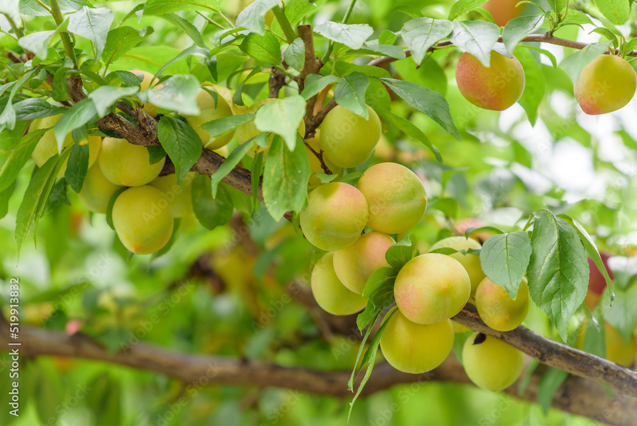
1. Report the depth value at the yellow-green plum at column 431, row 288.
0.373 m.
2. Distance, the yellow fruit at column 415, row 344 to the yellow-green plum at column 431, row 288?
That's roughly 0.044 m.
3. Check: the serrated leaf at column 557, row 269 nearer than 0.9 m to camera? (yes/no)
Yes
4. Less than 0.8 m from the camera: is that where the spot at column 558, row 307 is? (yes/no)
Yes
